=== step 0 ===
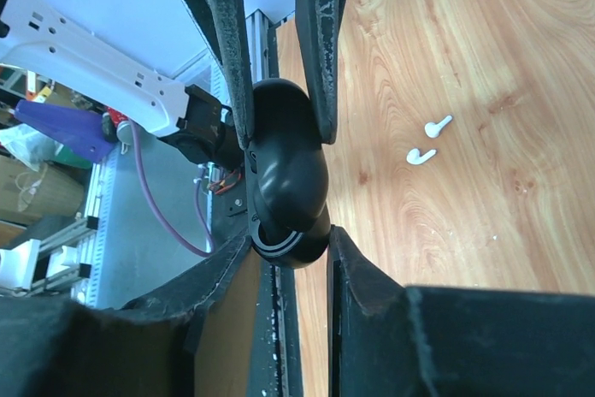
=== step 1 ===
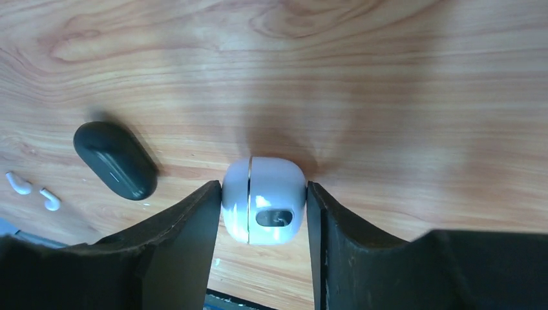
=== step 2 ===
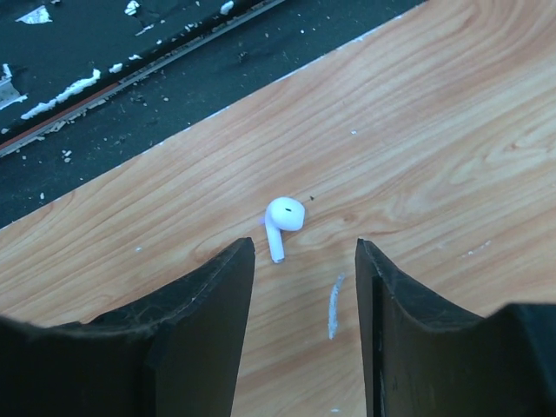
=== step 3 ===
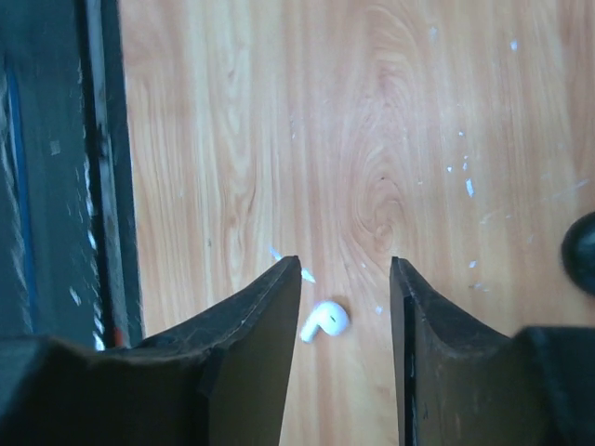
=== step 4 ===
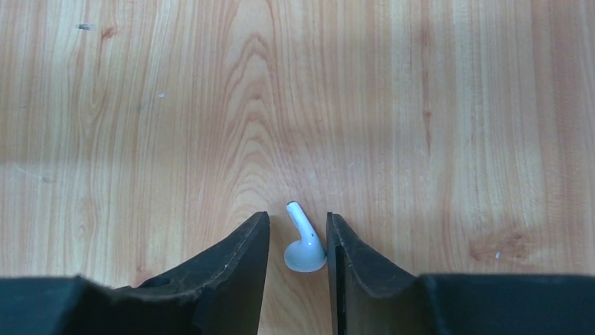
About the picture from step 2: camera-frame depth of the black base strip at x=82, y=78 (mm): 174
